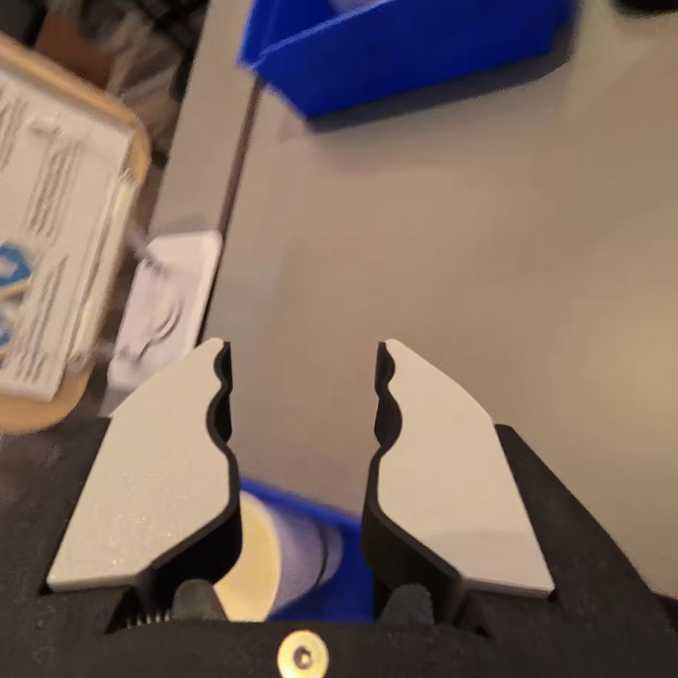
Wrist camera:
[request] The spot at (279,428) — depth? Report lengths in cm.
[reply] ~41.2 cm
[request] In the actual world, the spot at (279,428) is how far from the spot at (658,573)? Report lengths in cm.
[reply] ~30.1 cm
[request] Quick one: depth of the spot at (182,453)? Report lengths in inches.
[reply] ~3.1 in
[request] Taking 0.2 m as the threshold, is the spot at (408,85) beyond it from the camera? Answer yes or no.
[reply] Yes
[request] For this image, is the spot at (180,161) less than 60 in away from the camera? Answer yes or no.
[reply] Yes
